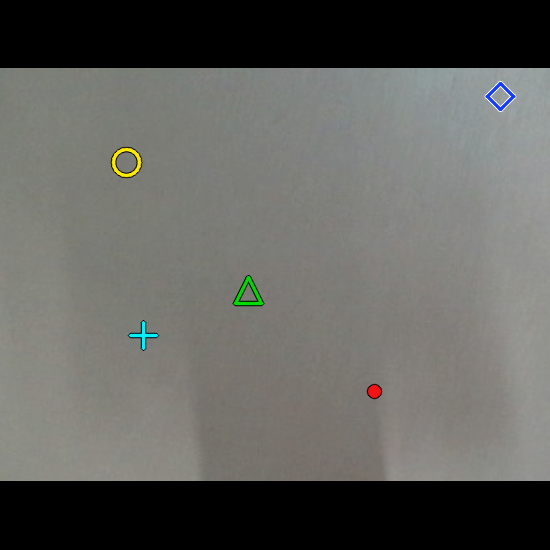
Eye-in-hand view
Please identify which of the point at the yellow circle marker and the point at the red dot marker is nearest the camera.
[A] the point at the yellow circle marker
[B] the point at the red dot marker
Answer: [B]
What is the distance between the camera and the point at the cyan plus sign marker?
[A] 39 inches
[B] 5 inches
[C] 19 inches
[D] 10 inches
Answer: [D]
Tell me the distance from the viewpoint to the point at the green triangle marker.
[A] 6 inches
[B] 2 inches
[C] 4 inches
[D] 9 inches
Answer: [D]
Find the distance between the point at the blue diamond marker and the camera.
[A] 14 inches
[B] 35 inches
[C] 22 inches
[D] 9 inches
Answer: [D]
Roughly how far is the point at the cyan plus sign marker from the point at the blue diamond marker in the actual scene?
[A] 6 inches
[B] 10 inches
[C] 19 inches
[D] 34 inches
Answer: [A]
